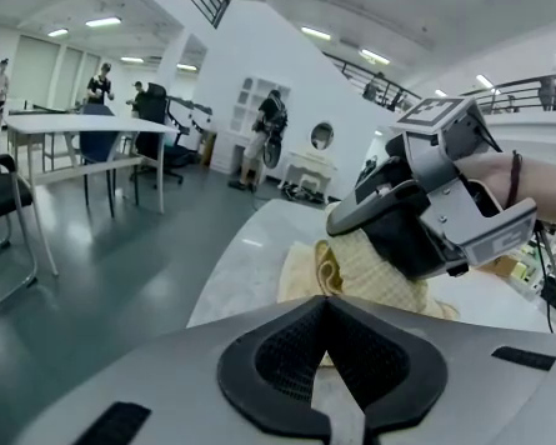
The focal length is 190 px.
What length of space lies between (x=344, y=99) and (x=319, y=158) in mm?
1357

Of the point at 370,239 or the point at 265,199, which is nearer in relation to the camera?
the point at 370,239

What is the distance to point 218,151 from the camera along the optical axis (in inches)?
132.96

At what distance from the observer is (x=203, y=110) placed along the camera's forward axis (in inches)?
124.93

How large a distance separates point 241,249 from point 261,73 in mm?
4106

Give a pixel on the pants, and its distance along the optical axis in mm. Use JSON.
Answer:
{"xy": [374, 275], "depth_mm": 154}

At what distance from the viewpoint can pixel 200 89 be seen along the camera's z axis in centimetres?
342.1

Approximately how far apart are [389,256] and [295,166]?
3533 millimetres

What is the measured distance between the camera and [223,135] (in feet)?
10.682

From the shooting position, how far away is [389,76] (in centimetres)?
574.0

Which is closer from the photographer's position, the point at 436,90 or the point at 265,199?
the point at 265,199

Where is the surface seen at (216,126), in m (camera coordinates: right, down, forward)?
(-1.311, -1.900, 3.613)

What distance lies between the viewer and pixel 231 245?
1.060 feet

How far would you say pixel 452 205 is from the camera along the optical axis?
0.309ft

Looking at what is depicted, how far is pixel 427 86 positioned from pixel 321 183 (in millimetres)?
6392

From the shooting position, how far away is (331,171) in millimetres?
3434

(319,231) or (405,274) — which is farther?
(319,231)

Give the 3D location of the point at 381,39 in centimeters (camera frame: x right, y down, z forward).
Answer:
(339.4, -668.8, 433.0)
